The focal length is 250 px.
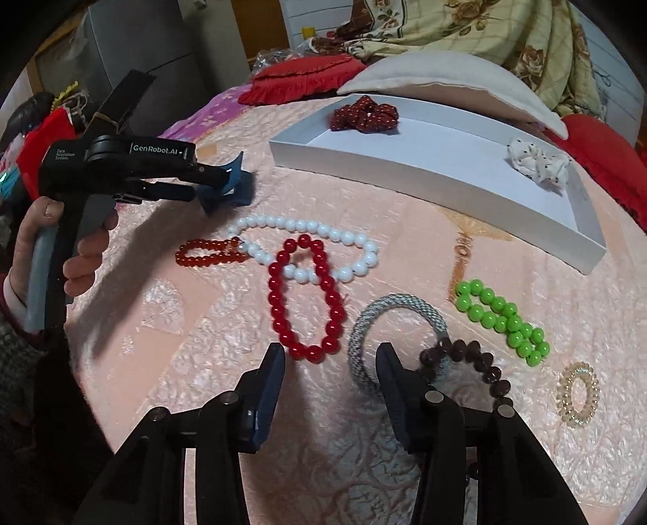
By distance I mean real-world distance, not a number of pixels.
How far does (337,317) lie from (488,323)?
0.09 meters

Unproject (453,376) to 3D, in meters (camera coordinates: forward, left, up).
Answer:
(0.110, -0.066, -0.047)

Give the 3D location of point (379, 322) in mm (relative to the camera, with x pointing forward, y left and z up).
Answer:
(134, -30, -20)

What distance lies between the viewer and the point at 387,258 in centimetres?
15.8

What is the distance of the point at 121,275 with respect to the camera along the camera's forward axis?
0.641ft

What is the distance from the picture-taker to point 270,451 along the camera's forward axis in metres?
0.10

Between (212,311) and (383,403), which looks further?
(212,311)

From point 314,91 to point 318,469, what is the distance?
21.62 inches

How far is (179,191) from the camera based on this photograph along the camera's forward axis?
8.98 inches

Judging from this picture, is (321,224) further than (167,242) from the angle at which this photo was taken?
No

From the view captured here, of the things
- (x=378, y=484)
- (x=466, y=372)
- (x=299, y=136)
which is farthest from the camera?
(x=299, y=136)

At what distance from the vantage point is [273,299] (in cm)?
14.6

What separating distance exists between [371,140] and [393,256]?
181 millimetres

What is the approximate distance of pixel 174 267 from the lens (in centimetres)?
18.6

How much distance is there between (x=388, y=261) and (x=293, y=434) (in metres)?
0.12

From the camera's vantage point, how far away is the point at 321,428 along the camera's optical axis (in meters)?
0.11

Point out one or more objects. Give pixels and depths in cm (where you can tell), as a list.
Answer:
- white tray (441, 174): 15.5 cm
- green bead bracelet (502, 319)
- red bead bracelet (307, 299)
- grey woven hair tie (364, 323)
- quilted pink bedspread (170, 355): 14.0 cm
- white bead necklace (324, 238)

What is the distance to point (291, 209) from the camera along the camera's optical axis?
200 millimetres
